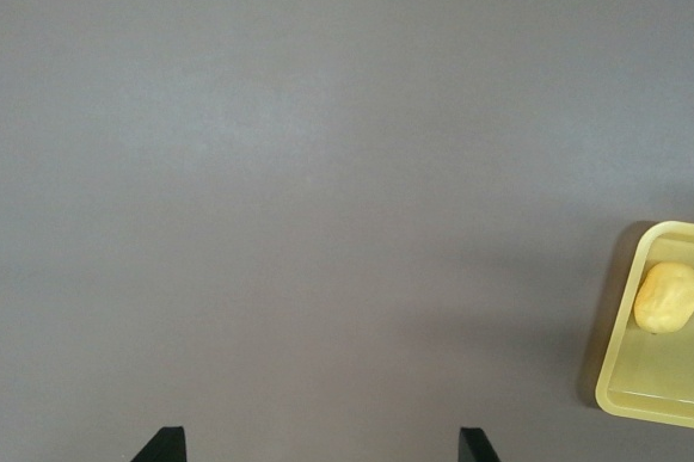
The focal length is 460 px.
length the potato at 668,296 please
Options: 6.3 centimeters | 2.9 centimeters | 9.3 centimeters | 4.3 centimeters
9.3 centimeters
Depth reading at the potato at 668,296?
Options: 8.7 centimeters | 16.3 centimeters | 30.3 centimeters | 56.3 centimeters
56.3 centimeters
